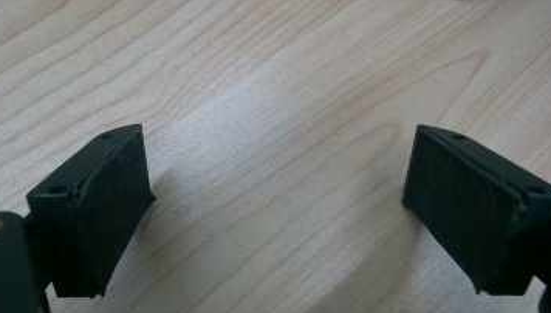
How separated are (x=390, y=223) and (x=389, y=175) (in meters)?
0.015

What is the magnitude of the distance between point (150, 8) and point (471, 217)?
0.129 metres

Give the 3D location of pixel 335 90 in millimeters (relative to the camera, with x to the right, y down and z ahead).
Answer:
(21, -23, 120)

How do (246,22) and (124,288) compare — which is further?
(246,22)

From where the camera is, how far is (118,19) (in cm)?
12.7

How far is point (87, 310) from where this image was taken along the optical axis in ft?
0.281

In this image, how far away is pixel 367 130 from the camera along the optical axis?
0.114m

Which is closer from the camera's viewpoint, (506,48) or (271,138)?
(271,138)

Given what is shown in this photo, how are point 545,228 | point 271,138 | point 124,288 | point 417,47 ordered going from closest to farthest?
point 545,228 → point 124,288 → point 271,138 → point 417,47

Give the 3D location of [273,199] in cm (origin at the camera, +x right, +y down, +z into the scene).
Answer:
(-0.1, 1.3, 10.2)

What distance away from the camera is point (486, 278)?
2.55 inches

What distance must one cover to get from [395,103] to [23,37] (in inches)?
5.47

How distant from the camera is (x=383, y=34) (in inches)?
5.19

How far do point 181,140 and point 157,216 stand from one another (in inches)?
1.01

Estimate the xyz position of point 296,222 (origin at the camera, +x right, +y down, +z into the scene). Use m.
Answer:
(0.006, 0.019, 0.100)

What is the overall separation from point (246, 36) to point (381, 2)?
5.8cm

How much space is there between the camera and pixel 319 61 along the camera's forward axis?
12.5 cm

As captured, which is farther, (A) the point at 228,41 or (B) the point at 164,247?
(A) the point at 228,41

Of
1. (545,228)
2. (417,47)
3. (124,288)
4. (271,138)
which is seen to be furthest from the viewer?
(417,47)

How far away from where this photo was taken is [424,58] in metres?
0.129

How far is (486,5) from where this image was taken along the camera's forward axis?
14.2 cm

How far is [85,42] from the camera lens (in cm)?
12.1

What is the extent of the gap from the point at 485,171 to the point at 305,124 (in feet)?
0.191
